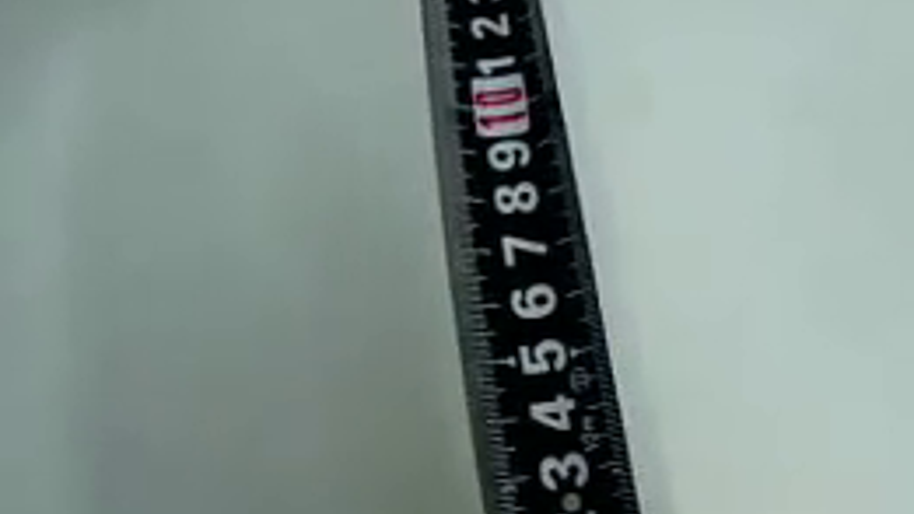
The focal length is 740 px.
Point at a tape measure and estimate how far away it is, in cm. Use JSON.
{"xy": [530, 323], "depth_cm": 13.2}
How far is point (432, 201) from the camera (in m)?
0.15
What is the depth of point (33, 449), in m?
0.14
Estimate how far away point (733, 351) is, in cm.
14.2
